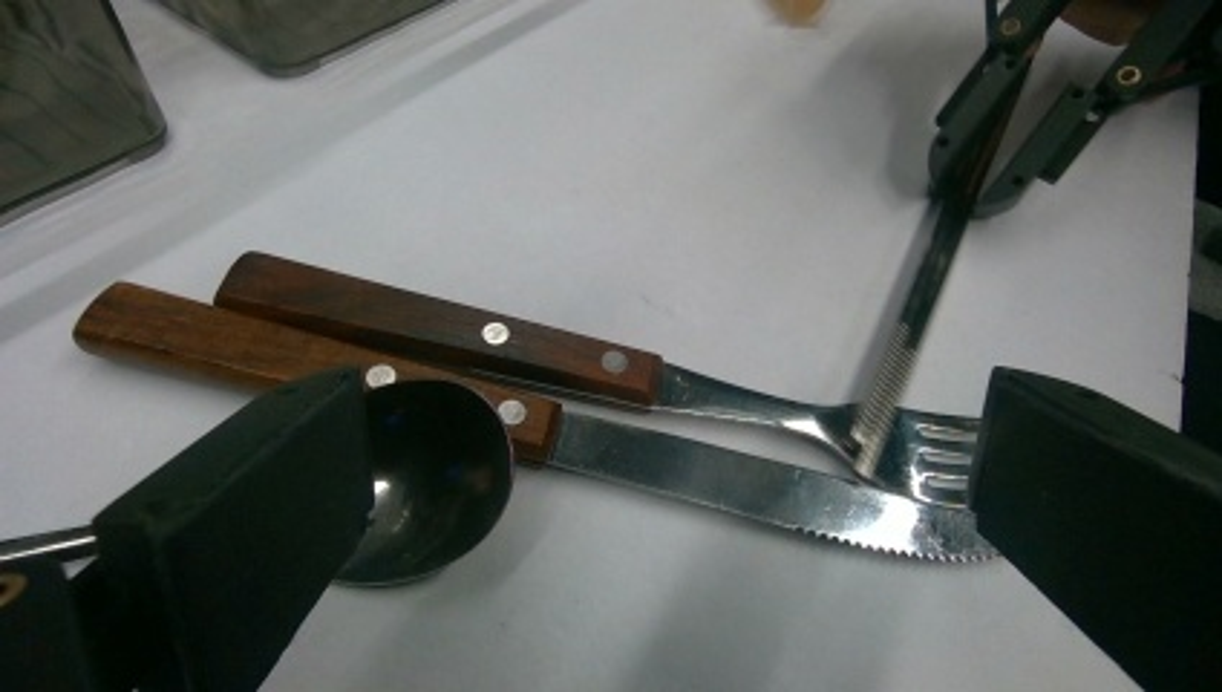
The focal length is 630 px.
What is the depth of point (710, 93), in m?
0.221
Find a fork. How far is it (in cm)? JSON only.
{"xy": [404, 324], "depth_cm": 13.5}
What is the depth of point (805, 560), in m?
0.128
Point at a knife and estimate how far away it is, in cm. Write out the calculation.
Pixel: (136, 324)
Opposite edges: (531, 459), (546, 400)
Size in pixels = √((546 − 531)² + (459 − 400)²) = 61 px
Physical size ≈ 1.2 cm
Distance = focal length × physical size ÷ size in pixels = 630 × 1.2 ÷ 61 = 12.4 cm
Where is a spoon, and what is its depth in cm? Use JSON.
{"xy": [439, 439], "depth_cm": 11.5}
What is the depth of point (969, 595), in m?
0.129
